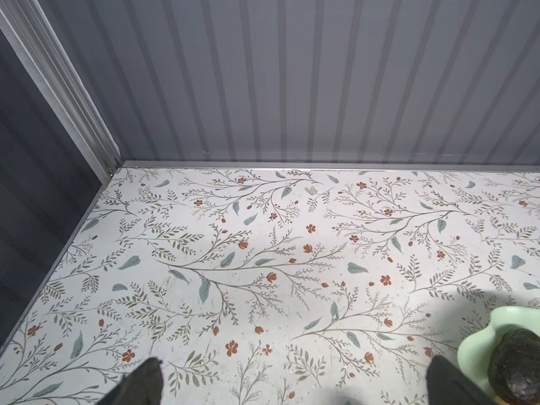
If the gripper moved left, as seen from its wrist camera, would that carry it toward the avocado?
No

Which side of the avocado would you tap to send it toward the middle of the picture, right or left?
Right

